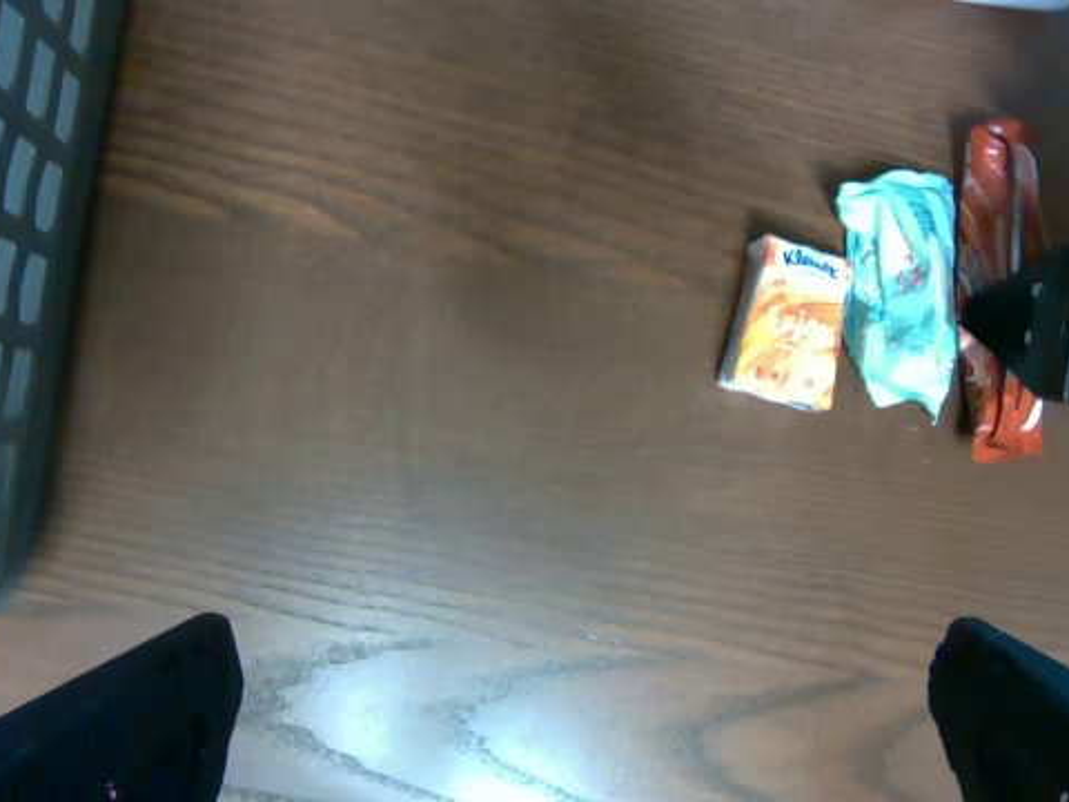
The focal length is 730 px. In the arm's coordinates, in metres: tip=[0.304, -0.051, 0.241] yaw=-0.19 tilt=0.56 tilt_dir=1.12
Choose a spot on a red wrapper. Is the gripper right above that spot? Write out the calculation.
Red wrapper: at (1003, 221)
Spot straight below the gripper: (496, 517)
Error right in the image ≈ 0.246 m
Error up in the image ≈ 0.149 m
Image right, in the arm's axes = (cos(yaw), sin(yaw)) = (cos(-0.19), sin(-0.19)) = (0.982, -0.189)
Image up, in the arm's axes = (-sin(yaw), cos(yaw)) = (0.189, 0.982)
Move = error right × image right + error up × image up = 0.246 × (0.982, -0.189) + 0.149 × (0.189, 0.982) = (0.270, 0.100) m
New position = tip + move = (0.304, -0.051) + (0.270, 0.100) = (0.574, 0.049) m
Length of the move = √(0.270² + 0.100²) = 0.288 m
Lined up (within 0.02 m)? 0.288 ≥ 0.02, so no
